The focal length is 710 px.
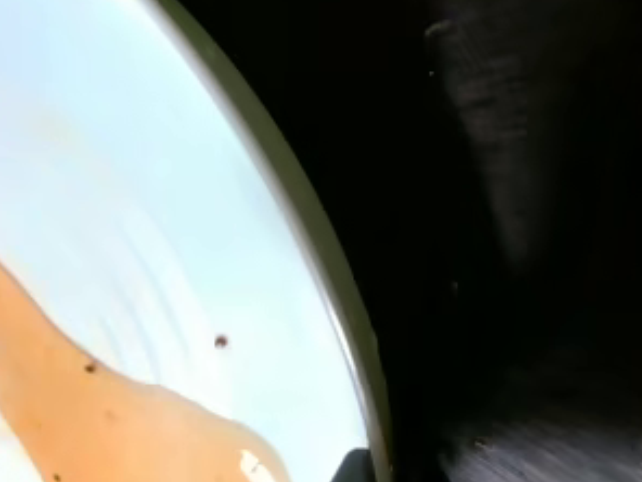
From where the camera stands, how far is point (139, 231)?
120mm

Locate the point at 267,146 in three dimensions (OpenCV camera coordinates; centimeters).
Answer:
(-0.8, -1.4, 10.6)

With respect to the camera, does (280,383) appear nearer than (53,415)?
Yes

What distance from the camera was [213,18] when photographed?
105mm

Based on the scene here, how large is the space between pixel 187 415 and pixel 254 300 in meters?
0.029

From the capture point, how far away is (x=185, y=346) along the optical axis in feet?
0.403

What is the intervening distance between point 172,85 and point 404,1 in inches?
1.52

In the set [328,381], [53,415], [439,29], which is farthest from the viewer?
[53,415]

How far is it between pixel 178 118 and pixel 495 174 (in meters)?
0.049

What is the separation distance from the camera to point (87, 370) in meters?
0.135

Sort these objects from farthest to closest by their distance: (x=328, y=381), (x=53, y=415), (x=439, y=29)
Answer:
(x=53, y=415) → (x=328, y=381) → (x=439, y=29)

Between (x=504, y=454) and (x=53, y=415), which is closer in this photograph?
(x=504, y=454)

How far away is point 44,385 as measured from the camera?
14.1 centimetres

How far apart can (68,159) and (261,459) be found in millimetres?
60

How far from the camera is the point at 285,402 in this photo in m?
0.116

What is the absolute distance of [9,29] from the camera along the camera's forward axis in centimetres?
11.9

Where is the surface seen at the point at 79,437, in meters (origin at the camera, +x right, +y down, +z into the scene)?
(-0.047, 0.038, 0.141)

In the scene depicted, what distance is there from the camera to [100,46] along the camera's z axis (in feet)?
0.369

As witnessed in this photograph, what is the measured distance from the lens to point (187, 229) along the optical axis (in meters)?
0.115

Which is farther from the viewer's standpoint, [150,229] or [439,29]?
[150,229]

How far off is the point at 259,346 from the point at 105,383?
0.118ft

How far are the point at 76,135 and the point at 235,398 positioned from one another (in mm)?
51

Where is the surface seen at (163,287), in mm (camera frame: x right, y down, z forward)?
(-26, 8, 121)
